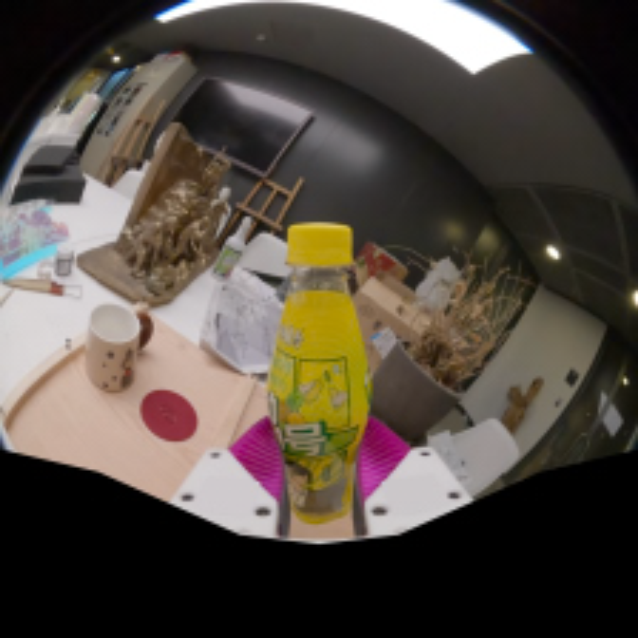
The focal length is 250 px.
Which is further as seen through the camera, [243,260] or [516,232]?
[516,232]

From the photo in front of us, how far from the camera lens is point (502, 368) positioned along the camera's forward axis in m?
3.12

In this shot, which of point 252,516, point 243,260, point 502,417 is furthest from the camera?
point 502,417

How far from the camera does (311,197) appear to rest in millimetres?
2256

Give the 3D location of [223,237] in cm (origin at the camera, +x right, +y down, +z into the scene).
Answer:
(-97.4, -81.6, 231.2)

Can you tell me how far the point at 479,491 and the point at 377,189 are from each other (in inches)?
104.34

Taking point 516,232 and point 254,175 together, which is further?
point 516,232

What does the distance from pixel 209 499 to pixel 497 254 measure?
3804 mm

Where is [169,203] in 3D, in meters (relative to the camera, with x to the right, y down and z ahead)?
(-0.399, -0.304, 0.521)

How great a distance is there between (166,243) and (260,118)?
227.5cm

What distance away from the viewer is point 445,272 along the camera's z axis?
2.11 metres

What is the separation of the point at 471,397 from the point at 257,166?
4.39 metres

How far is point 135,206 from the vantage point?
0.45 meters

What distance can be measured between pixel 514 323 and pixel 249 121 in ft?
15.05

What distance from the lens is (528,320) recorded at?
3009mm

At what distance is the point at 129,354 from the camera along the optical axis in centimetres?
25.2

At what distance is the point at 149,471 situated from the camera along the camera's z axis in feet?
0.65

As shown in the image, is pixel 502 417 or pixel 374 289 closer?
pixel 374 289

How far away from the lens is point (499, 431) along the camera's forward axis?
0.98m

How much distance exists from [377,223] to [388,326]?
6.160 ft

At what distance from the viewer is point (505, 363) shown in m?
3.12

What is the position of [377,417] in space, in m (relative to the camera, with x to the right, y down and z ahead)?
(0.136, 0.233, 0.544)

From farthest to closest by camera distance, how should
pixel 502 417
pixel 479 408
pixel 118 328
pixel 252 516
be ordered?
1. pixel 479 408
2. pixel 502 417
3. pixel 118 328
4. pixel 252 516
